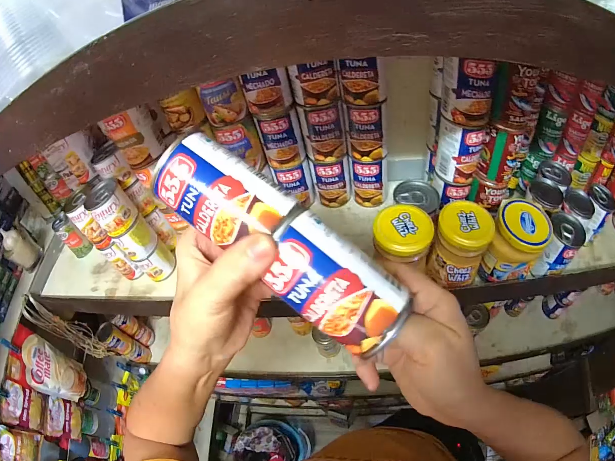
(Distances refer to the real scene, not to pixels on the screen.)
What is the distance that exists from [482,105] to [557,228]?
172 mm

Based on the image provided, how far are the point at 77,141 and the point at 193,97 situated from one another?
169 millimetres

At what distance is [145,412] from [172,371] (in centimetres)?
9.5

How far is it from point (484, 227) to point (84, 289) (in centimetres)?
61.0

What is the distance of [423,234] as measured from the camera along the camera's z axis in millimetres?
282

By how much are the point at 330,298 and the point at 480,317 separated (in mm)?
436

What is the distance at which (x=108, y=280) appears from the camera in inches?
17.67

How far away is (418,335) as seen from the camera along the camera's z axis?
172 mm

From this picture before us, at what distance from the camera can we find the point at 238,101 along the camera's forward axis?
1.094 ft

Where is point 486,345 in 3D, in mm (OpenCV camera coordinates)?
(417, 258, 596)

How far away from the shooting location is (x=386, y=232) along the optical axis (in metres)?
0.289

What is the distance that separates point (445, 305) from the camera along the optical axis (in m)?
0.182

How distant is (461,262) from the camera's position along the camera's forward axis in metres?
0.292

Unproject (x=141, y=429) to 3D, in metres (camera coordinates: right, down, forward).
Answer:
(-0.176, 0.206, 0.242)

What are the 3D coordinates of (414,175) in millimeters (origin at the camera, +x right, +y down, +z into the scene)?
(162, -85, 448)

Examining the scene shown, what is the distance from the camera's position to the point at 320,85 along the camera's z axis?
30.6 centimetres

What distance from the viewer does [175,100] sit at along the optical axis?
1.049ft
